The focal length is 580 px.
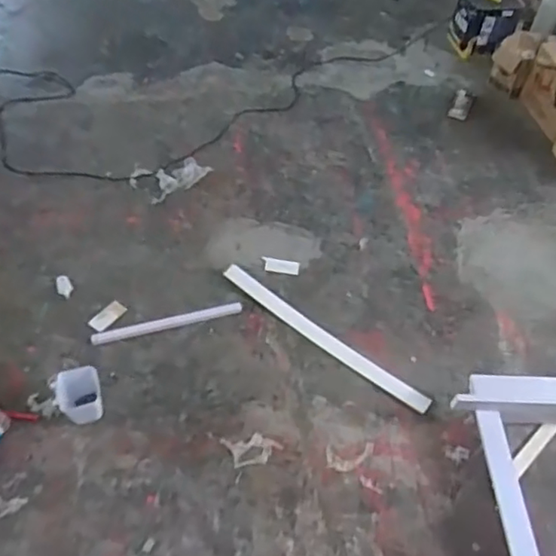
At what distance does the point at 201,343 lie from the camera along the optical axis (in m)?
1.879

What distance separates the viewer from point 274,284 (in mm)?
2086

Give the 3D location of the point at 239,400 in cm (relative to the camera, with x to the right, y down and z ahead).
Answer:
(-11.7, 37.0, 175.9)

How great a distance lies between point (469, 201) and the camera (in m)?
2.339

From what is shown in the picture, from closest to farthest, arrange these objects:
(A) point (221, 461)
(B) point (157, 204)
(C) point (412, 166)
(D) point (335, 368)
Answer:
(A) point (221, 461), (D) point (335, 368), (B) point (157, 204), (C) point (412, 166)

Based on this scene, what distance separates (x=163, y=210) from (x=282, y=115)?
823 mm

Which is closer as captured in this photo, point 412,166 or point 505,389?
point 505,389

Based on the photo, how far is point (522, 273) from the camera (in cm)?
220.3

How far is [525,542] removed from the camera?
141.2 centimetres

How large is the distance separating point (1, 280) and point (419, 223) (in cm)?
155.4

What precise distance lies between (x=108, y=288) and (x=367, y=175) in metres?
1.189

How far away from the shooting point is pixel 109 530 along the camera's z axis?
4.914 feet

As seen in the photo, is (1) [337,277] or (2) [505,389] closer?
(2) [505,389]

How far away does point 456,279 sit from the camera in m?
2.111

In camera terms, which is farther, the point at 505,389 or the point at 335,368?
the point at 335,368

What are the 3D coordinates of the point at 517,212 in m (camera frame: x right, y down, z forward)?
(0.966, -0.266, 2.348)

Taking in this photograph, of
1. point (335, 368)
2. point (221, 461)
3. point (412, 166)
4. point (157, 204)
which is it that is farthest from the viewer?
point (412, 166)

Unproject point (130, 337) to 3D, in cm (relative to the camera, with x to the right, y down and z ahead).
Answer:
(-47.8, 19.4, 188.8)

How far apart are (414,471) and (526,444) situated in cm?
35.7

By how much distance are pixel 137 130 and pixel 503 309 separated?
1712mm

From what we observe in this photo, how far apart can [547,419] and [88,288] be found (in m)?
1.527

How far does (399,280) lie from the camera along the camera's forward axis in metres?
2.111

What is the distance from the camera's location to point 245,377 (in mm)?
1808
